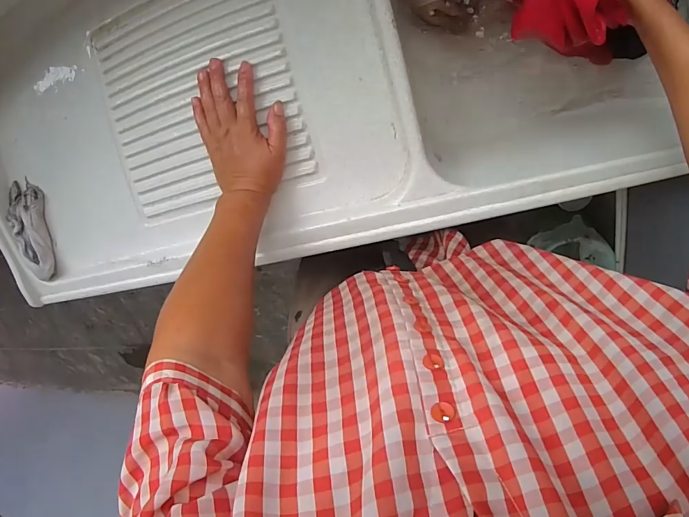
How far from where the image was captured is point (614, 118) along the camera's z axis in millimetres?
511

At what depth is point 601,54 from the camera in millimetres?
455

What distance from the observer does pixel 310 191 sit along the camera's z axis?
1.628 feet

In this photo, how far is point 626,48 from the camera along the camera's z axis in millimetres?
442

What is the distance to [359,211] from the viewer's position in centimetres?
48.7

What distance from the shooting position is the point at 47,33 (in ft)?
1.46

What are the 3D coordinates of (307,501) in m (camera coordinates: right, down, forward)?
(-0.022, 0.124, 0.192)

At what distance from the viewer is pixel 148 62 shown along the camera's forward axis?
448 millimetres

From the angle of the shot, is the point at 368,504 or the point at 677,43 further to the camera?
the point at 677,43

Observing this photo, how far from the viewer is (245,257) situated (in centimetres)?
40.6

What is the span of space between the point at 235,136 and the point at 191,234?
0.16 meters

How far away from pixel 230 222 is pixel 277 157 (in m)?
0.09

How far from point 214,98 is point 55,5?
1.059 ft

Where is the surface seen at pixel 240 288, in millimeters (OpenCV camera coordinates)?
(-95, 28, 383)

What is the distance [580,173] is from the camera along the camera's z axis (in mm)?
416

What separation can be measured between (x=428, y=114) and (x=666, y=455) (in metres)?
0.49

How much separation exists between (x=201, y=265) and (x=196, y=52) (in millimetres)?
254

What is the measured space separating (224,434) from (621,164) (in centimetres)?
47.6

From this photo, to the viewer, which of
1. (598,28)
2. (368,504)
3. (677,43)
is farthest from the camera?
(598,28)

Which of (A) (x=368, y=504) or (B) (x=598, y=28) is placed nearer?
(A) (x=368, y=504)

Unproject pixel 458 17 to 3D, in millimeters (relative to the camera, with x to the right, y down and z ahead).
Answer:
(137, -297, 453)

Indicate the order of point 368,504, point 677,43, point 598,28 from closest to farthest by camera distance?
point 368,504 < point 677,43 < point 598,28
